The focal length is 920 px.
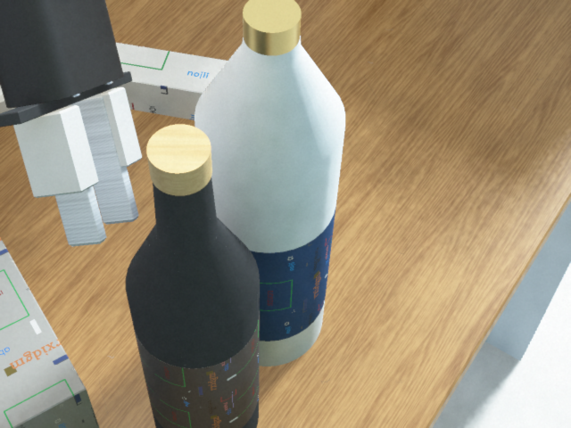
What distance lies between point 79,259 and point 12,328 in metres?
0.128

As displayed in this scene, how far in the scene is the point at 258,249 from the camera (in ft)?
1.867

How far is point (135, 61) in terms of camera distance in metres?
0.830

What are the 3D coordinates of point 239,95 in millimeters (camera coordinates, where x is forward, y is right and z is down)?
(495, -25, -64)

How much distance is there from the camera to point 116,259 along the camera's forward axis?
2.462 ft

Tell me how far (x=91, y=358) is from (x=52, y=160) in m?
0.267

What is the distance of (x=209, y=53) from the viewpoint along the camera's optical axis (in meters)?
0.893

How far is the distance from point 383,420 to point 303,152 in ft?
0.840

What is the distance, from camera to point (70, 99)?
0.481 m

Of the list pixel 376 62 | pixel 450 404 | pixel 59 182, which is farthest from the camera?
pixel 450 404

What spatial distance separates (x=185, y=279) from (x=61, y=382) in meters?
0.177

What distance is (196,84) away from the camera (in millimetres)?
815

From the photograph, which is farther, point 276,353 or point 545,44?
point 545,44

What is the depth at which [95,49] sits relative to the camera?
1.588ft

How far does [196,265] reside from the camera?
1.564 feet

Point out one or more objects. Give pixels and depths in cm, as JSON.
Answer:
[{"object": "bottle", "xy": [277, 170], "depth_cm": 50.8}]

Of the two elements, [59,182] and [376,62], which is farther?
[376,62]

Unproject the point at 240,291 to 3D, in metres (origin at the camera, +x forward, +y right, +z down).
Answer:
(0.502, -0.025, 0.042)
